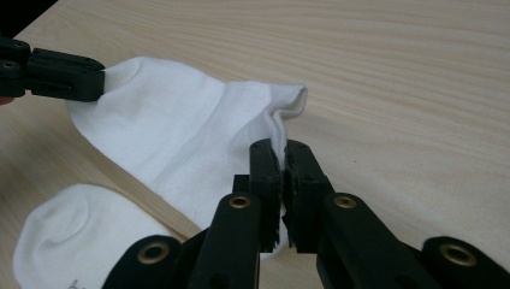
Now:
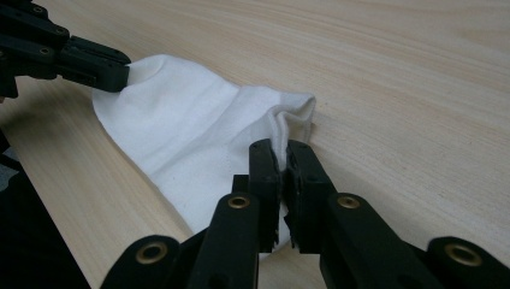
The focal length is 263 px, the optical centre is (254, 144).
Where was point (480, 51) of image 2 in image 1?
[402, 199]
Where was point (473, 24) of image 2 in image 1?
[395, 163]
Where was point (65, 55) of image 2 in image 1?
moved
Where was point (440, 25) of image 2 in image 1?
[365, 162]
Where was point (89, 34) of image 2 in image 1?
[17, 138]
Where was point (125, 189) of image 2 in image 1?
out of view
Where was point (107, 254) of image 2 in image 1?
out of view
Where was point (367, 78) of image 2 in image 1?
hidden
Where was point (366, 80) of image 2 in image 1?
hidden
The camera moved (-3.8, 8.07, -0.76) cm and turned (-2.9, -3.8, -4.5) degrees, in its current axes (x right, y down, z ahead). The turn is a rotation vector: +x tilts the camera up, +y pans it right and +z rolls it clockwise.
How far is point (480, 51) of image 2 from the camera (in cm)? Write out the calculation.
In image 1: (402, 199)
Lens distortion: small
Corrected for the turn = (402, 199) rotated by (2.9, 3.8, 4.5) degrees = (420, 200)
Disparity in y = 200 - 51 = 149 px
Pixels from centre = 200 - 144 = 56 px
Depth = (focal length · move down - pixels from centre · move ahead) / disparity = (263 · 8.07 - 56 · (-0.76)) / 149 = (2122.41 - (-42.56)) / 149 = 2164.97 / 149 = 14.5 cm
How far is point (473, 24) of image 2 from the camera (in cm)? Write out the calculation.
In image 1: (395, 163)
Lens distortion: small
Corrected for the turn = (395, 163) rotated by (2.9, 3.8, 4.5) degrees = (416, 162)
Disparity in y = 162 - 24 = 138 px
Pixels from centre = 162 - 144 = 18 px
Depth = (focal length · move down - pixels from centre · move ahead) / disparity = (263 · 8.07 - 18 · (-0.76)) / 138 = (2122.41 - (-13.68)) / 138 = 2136.09 / 138 = 15.5 cm
